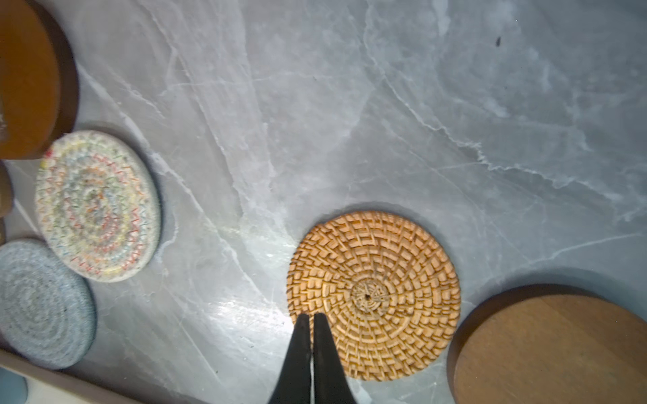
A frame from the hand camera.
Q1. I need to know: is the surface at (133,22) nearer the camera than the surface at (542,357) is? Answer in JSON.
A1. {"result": false}

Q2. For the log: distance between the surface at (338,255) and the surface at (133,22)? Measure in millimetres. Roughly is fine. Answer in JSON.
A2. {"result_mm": 195}

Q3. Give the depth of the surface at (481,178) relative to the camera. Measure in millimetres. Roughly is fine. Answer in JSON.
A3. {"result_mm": 129}

